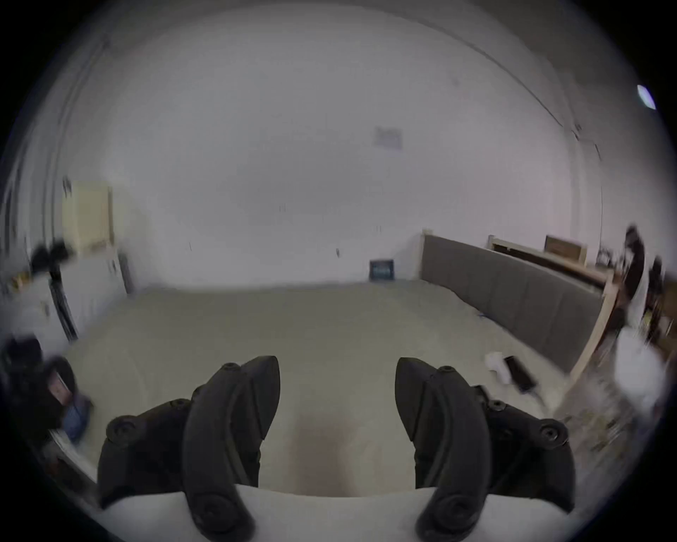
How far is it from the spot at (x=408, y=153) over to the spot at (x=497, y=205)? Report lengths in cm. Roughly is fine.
The direct distance between the spot at (x=408, y=153) and the spot at (x=497, y=205) works out to 112 cm.

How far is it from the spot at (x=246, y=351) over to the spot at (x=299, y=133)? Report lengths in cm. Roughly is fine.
The direct distance between the spot at (x=246, y=351) and the spot at (x=299, y=133) works out to 117 cm.

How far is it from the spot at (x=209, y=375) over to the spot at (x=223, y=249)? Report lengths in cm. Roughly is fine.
The direct distance between the spot at (x=209, y=375) and the spot at (x=223, y=249) works out to 85 cm.

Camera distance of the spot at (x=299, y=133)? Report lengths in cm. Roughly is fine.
The distance from the camera to the spot at (x=299, y=133) is 101 cm.

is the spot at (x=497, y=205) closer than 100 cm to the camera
no

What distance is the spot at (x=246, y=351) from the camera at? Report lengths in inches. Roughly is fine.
Seen from the camera, the spot at (x=246, y=351) lies at a depth of 23 in.

